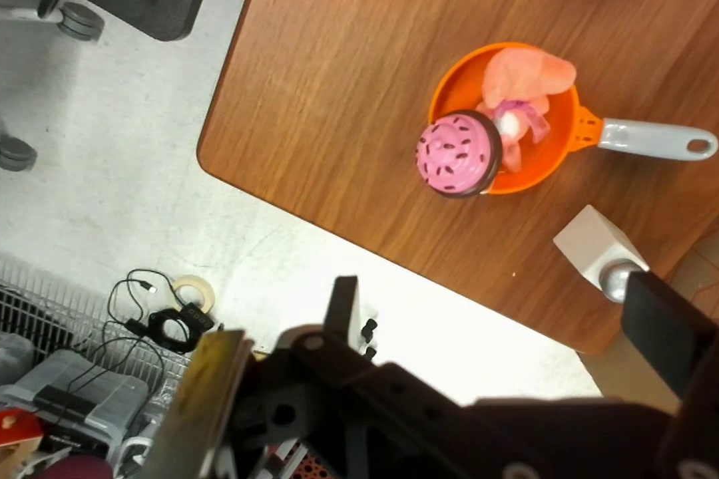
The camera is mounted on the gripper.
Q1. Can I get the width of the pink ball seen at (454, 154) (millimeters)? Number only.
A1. 46

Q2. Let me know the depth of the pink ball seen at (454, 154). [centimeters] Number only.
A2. 25.5

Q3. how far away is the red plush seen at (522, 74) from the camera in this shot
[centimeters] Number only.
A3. 26.2

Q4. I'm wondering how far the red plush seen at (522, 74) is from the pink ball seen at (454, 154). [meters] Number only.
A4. 0.058

